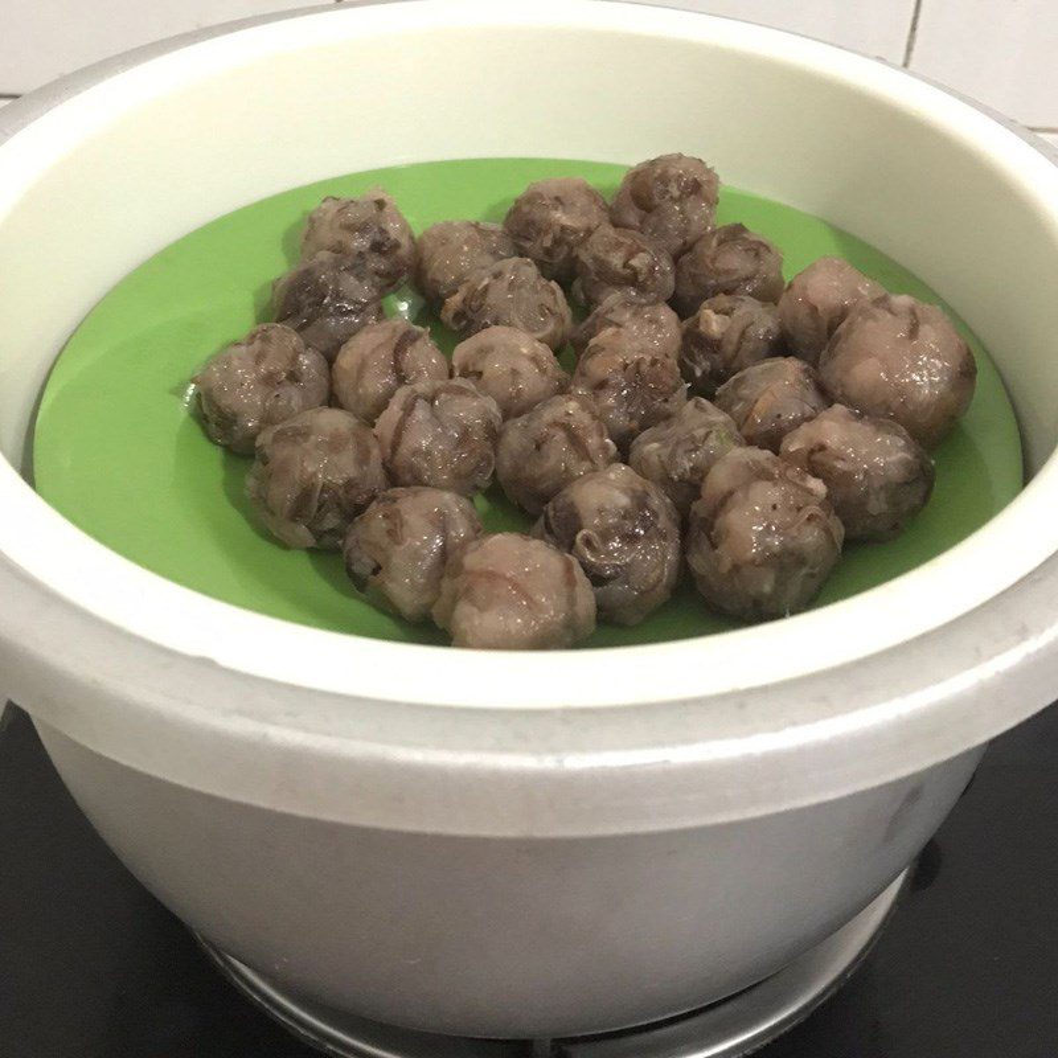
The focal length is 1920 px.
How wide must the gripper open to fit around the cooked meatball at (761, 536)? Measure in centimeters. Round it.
4 cm
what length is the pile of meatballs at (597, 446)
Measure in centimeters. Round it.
19 cm
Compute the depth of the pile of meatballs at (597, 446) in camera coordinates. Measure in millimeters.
462 mm
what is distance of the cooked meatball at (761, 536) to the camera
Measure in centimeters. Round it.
43 cm
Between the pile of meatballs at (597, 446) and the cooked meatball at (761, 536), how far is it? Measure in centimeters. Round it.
5 cm
